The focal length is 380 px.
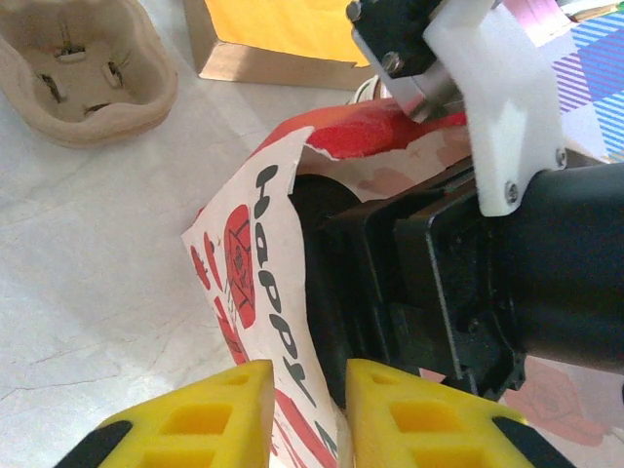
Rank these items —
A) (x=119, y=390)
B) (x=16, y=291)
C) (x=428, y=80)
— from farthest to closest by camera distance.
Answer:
(x=119, y=390), (x=16, y=291), (x=428, y=80)

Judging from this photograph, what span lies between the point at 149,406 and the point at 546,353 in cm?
9.9

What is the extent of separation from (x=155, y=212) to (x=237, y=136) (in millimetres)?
106

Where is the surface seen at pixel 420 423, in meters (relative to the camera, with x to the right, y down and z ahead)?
(0.022, 0.036, 0.072)

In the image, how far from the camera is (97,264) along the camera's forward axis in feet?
0.941

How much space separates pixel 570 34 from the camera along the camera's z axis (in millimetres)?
615

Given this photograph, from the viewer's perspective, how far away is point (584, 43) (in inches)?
23.77

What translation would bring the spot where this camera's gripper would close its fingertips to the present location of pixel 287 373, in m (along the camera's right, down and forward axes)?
(-0.007, 0.012, 0.036)

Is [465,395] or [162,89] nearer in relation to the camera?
[465,395]

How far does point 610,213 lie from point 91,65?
1.088ft

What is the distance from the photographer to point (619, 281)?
3.20 inches

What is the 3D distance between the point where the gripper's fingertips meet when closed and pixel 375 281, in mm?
30

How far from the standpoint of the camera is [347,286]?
0.366 ft

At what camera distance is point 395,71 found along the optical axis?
0.359ft

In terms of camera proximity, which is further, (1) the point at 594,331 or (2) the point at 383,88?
(2) the point at 383,88

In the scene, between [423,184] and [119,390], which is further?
[119,390]

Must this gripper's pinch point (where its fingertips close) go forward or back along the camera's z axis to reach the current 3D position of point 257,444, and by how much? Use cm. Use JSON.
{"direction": "back", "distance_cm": 2.4}

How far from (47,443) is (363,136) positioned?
0.292 meters

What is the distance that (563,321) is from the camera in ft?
0.301

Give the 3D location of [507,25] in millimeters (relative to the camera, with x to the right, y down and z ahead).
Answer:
(55, -58, 104)

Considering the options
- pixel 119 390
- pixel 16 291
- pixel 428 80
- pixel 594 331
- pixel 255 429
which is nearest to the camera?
pixel 255 429

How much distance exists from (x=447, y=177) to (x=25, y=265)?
0.932 feet

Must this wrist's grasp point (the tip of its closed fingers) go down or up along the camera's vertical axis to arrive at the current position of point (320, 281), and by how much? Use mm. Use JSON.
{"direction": "up", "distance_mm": 22}

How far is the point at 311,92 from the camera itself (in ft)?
1.365

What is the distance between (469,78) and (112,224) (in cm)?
28.0

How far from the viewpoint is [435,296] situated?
9.0 cm

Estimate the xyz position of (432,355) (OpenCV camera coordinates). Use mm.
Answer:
(32, 30, 96)
